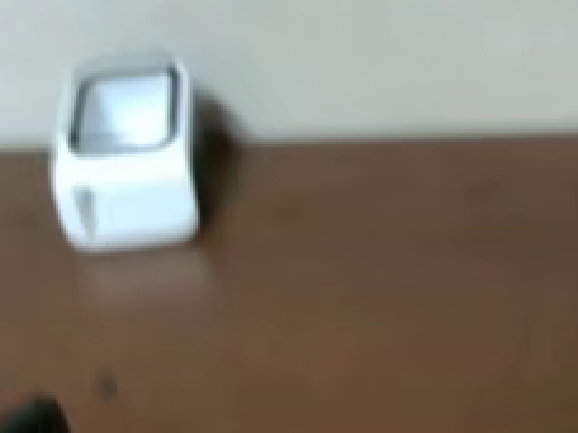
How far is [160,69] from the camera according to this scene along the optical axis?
0.625 meters

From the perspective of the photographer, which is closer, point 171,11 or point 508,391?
point 508,391

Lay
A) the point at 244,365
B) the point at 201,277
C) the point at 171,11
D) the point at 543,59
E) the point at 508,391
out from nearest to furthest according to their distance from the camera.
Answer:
the point at 508,391 → the point at 244,365 → the point at 201,277 → the point at 543,59 → the point at 171,11

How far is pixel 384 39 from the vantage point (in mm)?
635

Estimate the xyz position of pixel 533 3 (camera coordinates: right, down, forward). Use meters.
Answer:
(0.183, -0.161, 0.592)

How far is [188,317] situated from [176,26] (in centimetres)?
25.1

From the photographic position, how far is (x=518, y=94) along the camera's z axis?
63.6 cm

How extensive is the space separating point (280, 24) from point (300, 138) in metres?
0.100

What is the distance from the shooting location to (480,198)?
0.580 m

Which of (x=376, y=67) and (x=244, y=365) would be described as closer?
(x=244, y=365)

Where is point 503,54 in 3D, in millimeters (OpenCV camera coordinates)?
(167, -127, 621)

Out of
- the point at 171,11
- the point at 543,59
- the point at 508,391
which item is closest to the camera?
the point at 508,391

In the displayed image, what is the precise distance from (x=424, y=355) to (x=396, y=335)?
0.080 ft

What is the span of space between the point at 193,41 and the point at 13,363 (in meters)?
0.278

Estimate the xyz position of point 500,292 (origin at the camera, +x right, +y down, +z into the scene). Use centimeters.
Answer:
(13.0, 4.7, 49.4)

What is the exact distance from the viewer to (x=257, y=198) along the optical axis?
2.056 feet

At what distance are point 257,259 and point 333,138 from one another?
0.165m

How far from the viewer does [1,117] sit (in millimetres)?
741

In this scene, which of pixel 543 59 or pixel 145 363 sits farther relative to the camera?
pixel 543 59

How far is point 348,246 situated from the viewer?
0.559 meters

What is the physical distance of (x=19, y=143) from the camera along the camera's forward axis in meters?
0.753

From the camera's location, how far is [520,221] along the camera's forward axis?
21.69 inches

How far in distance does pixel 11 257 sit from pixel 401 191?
0.269 metres
